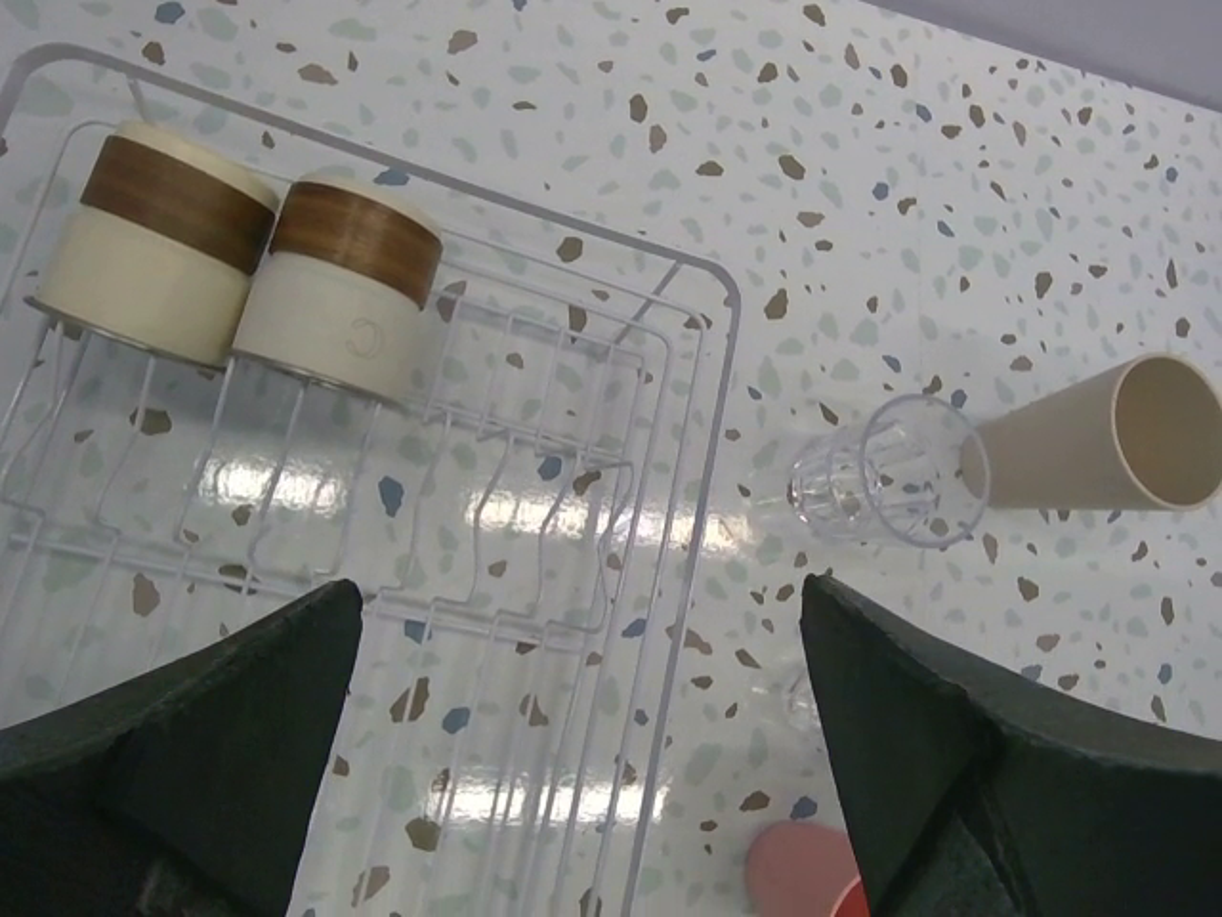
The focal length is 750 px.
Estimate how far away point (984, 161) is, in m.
0.559
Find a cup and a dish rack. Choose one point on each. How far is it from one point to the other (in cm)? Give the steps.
Cup: at (159, 253), depth ~ 28.8 cm
Dish rack: at (510, 514), depth ~ 41.7 cm
Difference in the image plane ~ 16.2 cm
Depth difference = 41.7 - 28.8 = 12.9 cm
Straight-line distance = sqrt(difference in the image plane**2 + depth difference**2) = sqrt(16.2**2 + 12.9**2) = 20.7 cm
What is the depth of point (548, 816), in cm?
39.7
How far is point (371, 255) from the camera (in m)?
0.304
